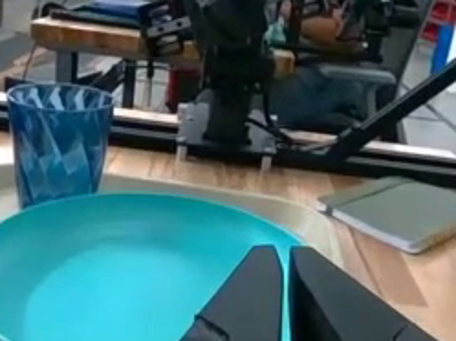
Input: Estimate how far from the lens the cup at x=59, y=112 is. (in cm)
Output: It's 47.5 cm away.
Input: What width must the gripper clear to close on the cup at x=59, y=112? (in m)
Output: My estimate is 0.076 m.
